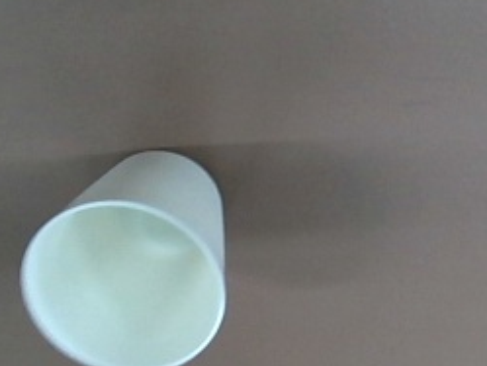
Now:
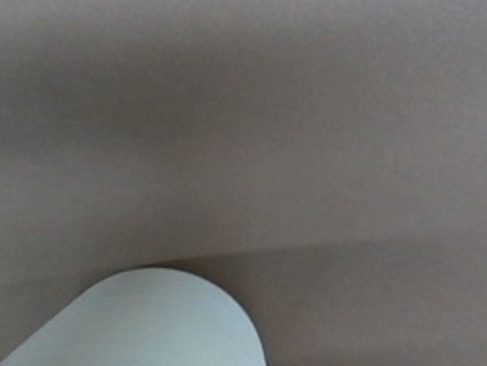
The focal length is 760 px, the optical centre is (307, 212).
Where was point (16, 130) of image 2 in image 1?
[88, 68]
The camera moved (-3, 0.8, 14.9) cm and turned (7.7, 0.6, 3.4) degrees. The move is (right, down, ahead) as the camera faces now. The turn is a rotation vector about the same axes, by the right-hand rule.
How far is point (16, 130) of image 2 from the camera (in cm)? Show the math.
In image 1: (88, 68)
Lens distortion: small
With the camera's turn undone = (88, 68) rotated by (-7.7, -0.6, -3.4) degrees = (78, 185)
Shift in x = 78 − 16 = 62 px
Pixels from centre = 78 − 307 = -229 px
Depth = (focal length × move right − pixels from centre × move ahead) ÷ shift = (760 × (-3) − (-229) × 14.9) ÷ 62 = (-2280 − (-3412.1)) ÷ 62 = 1132.1 ÷ 62 = 18.3 cm
